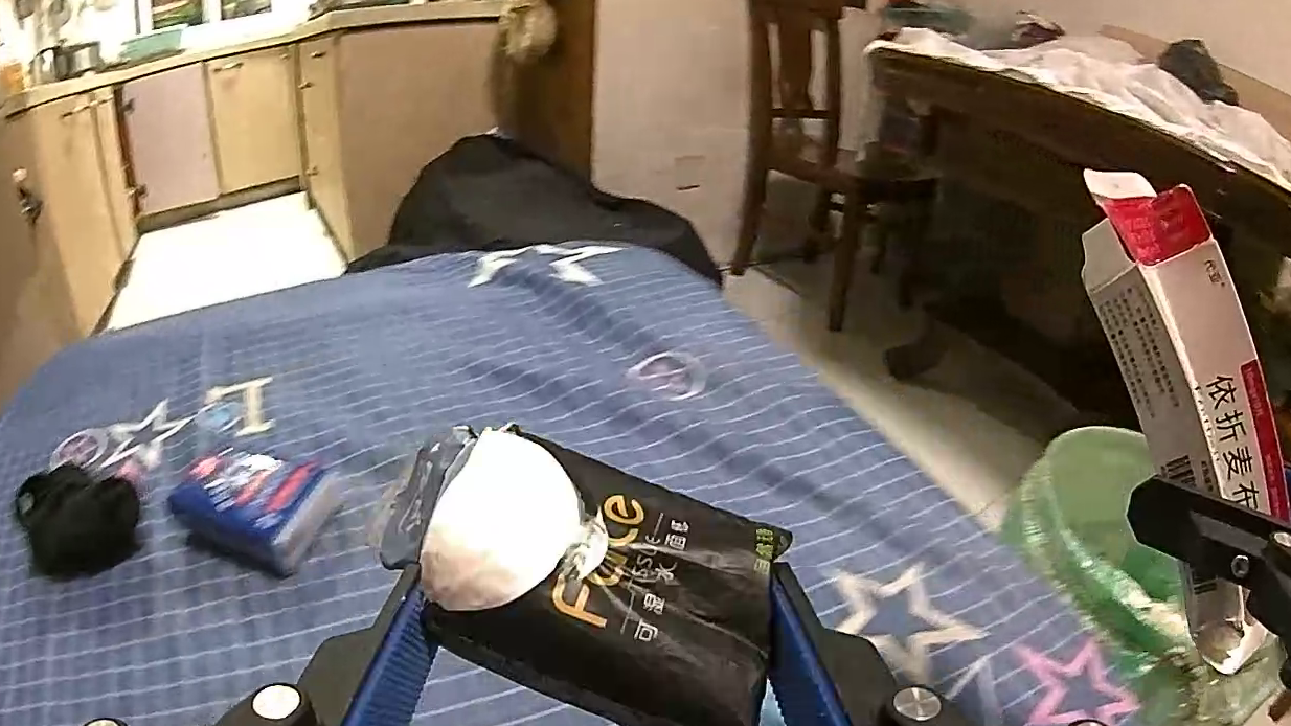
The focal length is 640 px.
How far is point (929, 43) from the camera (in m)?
0.912
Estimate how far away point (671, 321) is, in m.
0.449
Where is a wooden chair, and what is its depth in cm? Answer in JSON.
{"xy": [810, 148], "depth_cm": 170.3}
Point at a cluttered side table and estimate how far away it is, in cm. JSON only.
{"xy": [1103, 137], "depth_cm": 61.5}
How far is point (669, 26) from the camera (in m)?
1.447
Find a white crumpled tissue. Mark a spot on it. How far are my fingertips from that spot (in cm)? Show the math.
Where the fingertips would meet: pixel (596, 581), depth ≈ 13.1 cm
White crumpled tissue: pixel (501, 535), depth ≈ 11.0 cm
Ahead = object depth - fingertip depth = 11.0 - 13.1 = -2.1 cm
Right of the fingertips ≈ -1.6 cm
Down from the fingertips ≈ -1.4 cm
Distance = √(ahead² + right² + down²) = √((-2.1)² + (-1.6)² + (-1.4)²) = 3.0 cm
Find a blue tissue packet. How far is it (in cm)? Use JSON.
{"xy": [255, 508], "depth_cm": 25.3}
